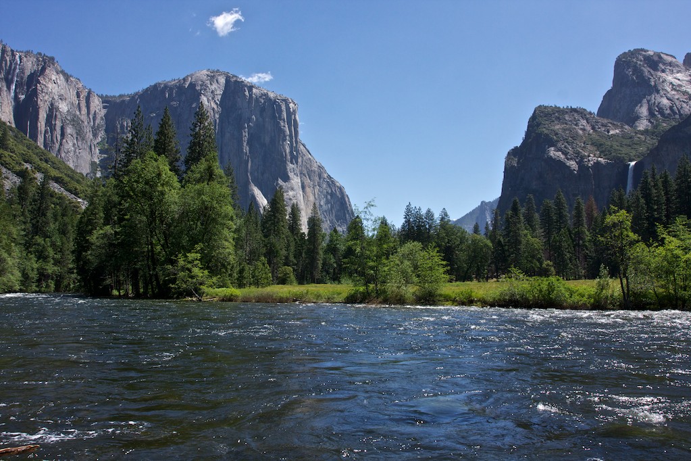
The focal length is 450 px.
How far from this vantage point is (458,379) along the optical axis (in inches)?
350

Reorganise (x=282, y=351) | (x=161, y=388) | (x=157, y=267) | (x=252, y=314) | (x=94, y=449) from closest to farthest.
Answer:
(x=94, y=449) < (x=161, y=388) < (x=282, y=351) < (x=252, y=314) < (x=157, y=267)

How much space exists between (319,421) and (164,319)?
16.3m

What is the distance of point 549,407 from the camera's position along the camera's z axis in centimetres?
706

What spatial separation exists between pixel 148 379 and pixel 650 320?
2209 centimetres

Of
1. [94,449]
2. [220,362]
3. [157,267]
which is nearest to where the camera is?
[94,449]

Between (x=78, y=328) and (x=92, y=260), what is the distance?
30.5 meters

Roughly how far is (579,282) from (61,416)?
63.5 m

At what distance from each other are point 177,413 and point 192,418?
0.37 meters

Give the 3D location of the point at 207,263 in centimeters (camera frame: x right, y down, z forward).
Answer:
(-1199, 291, 3897)

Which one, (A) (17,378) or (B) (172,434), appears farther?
(A) (17,378)

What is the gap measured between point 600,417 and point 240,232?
2126 inches

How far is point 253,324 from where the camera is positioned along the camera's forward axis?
1898 cm

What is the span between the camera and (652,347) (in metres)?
13.0

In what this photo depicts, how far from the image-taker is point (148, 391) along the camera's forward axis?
24.8 ft

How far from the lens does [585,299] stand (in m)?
29.6

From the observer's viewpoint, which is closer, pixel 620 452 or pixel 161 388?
pixel 620 452

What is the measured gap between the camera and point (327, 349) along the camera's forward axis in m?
12.5

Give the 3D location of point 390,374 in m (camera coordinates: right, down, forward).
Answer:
(0.93, 2.99, 9.34)

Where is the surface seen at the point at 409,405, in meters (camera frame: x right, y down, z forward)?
(1.01, 2.76, 7.04)

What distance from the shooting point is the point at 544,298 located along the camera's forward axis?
3045cm

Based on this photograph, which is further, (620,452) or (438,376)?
(438,376)

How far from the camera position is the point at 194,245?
128ft
